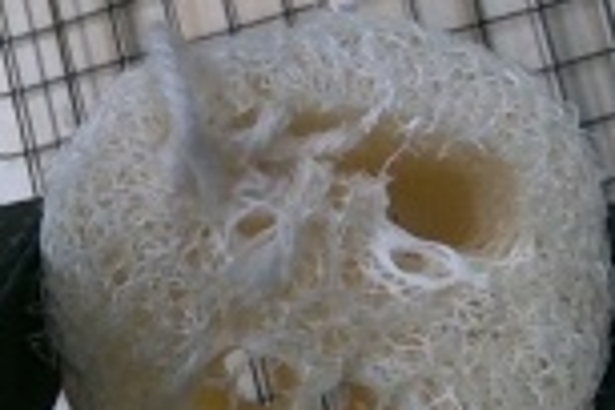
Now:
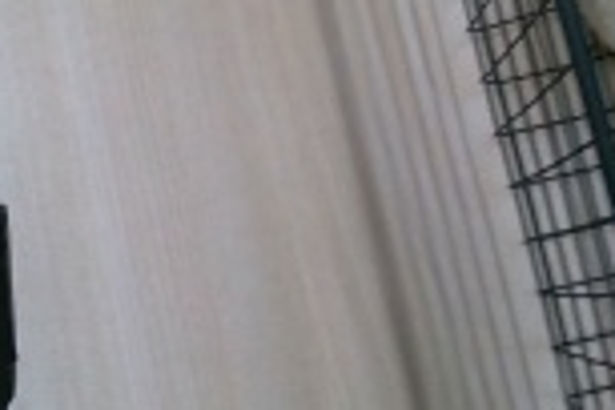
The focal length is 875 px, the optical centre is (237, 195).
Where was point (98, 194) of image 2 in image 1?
out of view
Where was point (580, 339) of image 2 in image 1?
out of view
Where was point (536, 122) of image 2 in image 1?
out of view
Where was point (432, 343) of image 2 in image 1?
out of view
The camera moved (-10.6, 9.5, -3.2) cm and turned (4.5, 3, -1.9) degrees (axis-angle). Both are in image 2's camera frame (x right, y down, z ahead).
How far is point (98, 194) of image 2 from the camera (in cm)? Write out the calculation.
Same point in image 1: out of view, so can't triangulate
Estimated depth ≈ 22.2 cm
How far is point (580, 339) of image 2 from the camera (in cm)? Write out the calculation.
Same point in image 1: out of view, so can't triangulate
Estimated depth ≈ 20.9 cm
